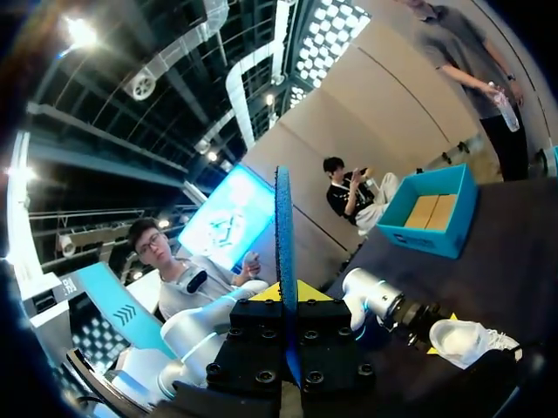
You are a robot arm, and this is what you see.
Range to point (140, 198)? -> Approximately 4730 millimetres.
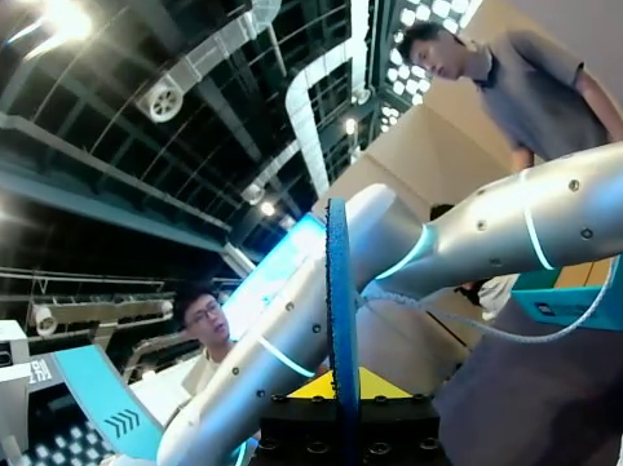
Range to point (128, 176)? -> Approximately 4786 millimetres.
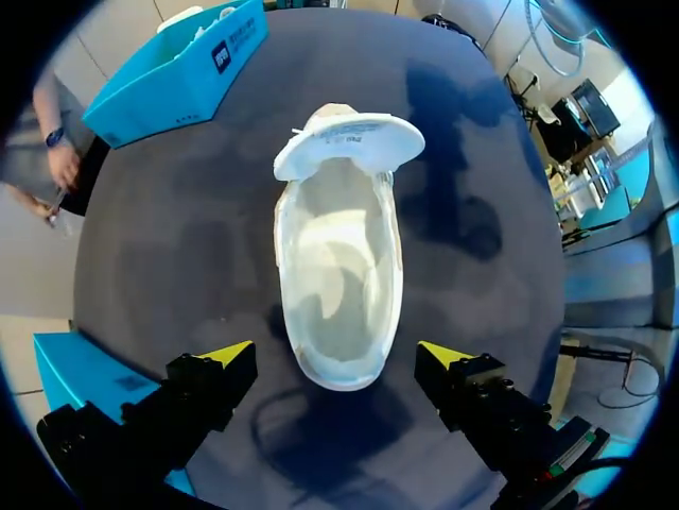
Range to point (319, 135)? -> Approximately 89 millimetres.
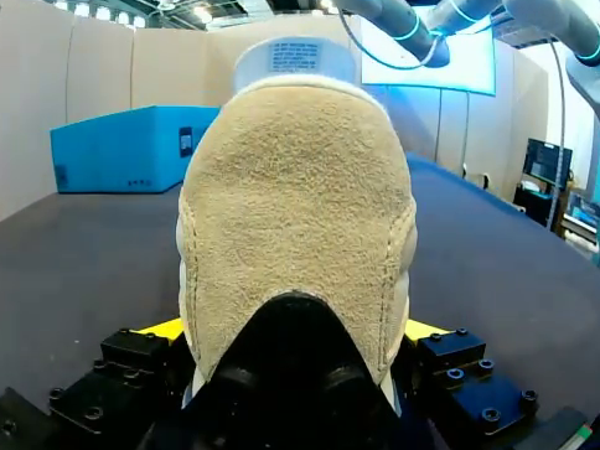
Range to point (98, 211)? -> Approximately 301 millimetres.
